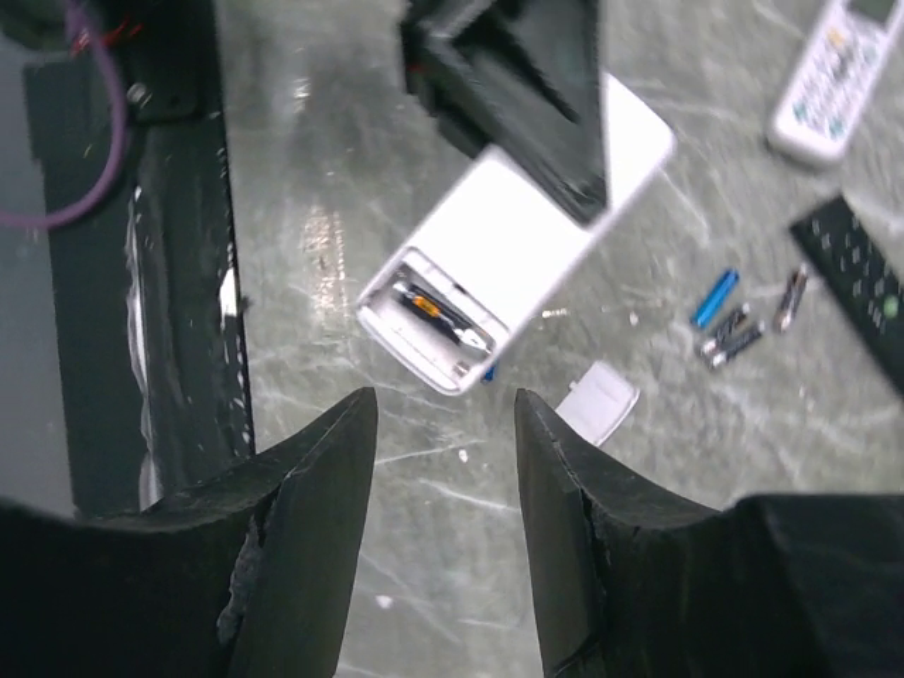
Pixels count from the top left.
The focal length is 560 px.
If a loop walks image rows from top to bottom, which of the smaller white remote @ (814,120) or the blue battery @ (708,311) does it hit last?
The blue battery
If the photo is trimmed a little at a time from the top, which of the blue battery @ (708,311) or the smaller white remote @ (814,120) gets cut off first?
The smaller white remote
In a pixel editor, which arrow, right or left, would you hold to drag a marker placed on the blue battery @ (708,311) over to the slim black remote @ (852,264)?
Right
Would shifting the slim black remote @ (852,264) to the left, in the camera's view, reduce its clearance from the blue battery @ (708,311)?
Yes
